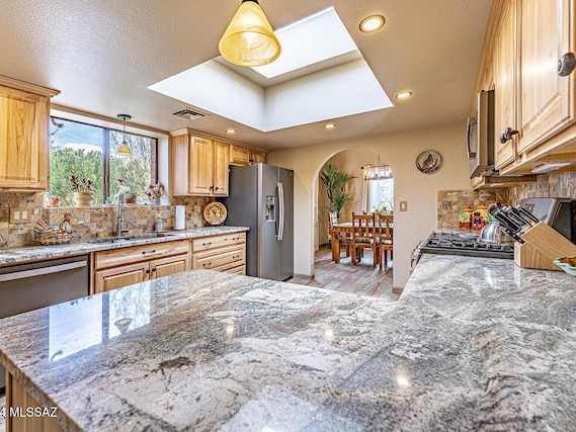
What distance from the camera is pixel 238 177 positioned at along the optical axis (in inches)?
157

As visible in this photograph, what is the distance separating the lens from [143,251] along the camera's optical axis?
2.70m

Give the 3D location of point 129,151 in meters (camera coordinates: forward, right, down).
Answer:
(3.03, -1.66, -0.68)

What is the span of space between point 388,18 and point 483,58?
2.48ft

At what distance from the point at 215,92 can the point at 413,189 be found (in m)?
2.55

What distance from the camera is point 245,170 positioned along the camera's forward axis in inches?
154

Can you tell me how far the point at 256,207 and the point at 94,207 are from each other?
1785 millimetres

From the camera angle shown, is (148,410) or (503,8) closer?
(148,410)

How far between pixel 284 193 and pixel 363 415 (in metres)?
3.90

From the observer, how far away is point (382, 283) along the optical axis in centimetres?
417

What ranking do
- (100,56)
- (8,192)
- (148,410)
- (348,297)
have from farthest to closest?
(8,192) > (100,56) > (348,297) > (148,410)

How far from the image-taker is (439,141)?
3352 millimetres

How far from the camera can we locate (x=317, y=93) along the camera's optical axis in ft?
10.3

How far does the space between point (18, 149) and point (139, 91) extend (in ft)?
3.20

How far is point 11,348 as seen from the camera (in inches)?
27.5

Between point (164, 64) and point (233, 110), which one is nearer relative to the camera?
point (164, 64)

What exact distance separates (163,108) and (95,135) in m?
0.94

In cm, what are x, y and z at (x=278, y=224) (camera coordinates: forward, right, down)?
(411, -13, 12)

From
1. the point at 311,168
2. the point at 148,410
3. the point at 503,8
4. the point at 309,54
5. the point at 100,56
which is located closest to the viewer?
the point at 148,410

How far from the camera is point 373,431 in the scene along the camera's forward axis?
41cm

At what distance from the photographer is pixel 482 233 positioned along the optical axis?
6.93 feet

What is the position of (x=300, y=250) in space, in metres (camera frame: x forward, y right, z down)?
(4.55, 0.20, 0.55)

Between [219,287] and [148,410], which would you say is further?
[219,287]
